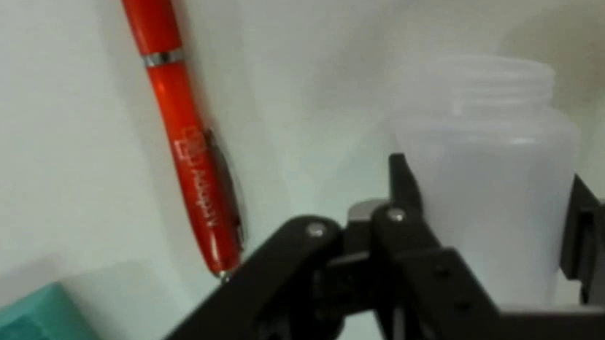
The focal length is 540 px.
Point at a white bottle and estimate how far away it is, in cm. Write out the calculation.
Pixel: (492, 193)
Edges: (412, 171), (570, 187)
Size in the image = √((570 − 412)² + (187 − 171)²) = 159 px
Physical size ≈ 4.4 cm
Depth = focal length × physical size ÷ size in the image = 540 × 4.4 ÷ 159 = 14.9 cm
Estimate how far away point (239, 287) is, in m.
0.10
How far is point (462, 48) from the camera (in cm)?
17.9
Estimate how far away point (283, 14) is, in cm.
17.0
